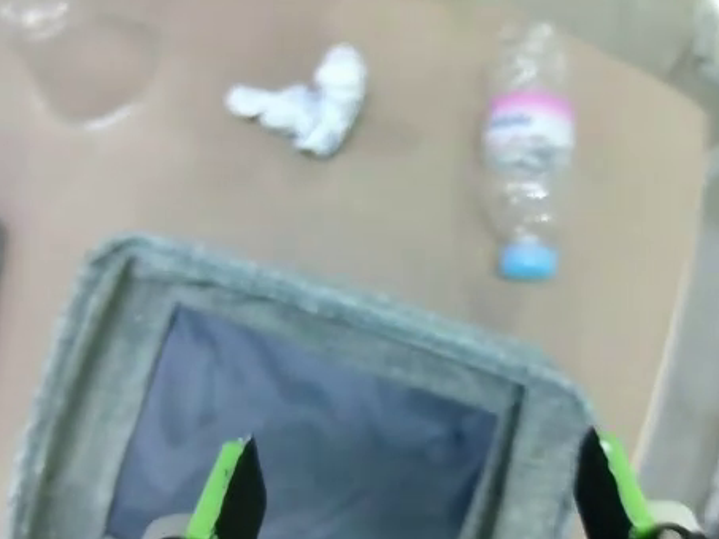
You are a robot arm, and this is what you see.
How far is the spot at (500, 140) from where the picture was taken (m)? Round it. 0.34 metres
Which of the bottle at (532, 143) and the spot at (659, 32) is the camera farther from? the spot at (659, 32)
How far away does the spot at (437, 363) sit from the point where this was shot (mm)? 342 millimetres
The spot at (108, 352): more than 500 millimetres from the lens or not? no
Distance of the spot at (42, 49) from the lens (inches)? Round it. 14 inches
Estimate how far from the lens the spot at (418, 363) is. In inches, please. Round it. 13 inches
